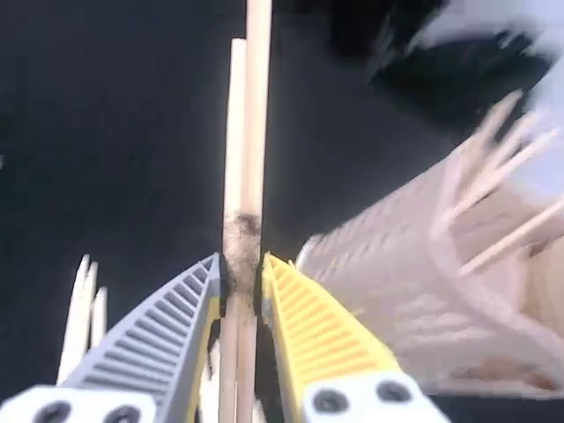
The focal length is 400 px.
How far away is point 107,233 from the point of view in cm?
27.6

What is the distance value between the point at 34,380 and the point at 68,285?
57 mm

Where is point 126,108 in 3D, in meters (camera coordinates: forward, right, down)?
(0.329, -0.128, -0.084)

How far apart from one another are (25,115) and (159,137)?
0.094 meters

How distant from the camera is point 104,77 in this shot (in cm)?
33.2

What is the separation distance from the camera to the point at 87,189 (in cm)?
28.2

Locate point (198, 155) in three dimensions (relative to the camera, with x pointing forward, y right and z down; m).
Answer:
(0.338, -0.070, -0.047)

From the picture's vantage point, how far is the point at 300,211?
359 millimetres

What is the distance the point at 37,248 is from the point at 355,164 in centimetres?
29.0

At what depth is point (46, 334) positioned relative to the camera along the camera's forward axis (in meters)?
0.240

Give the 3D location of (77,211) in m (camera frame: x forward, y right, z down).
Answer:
(0.273, -0.140, 0.001)

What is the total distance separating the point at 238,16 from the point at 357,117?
167 mm

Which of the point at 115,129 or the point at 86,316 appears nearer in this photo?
the point at 86,316

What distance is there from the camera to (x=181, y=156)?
1.083ft

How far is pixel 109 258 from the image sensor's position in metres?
0.271

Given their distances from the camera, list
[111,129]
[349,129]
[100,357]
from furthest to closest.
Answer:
[349,129], [111,129], [100,357]

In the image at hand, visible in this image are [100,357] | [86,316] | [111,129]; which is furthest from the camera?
[111,129]

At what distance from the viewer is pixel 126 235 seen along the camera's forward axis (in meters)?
0.281

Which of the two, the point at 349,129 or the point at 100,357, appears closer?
the point at 100,357

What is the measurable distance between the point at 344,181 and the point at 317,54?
0.539 ft

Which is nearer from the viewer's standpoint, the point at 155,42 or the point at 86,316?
the point at 86,316

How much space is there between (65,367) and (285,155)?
242 mm

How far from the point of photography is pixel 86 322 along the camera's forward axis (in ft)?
0.830
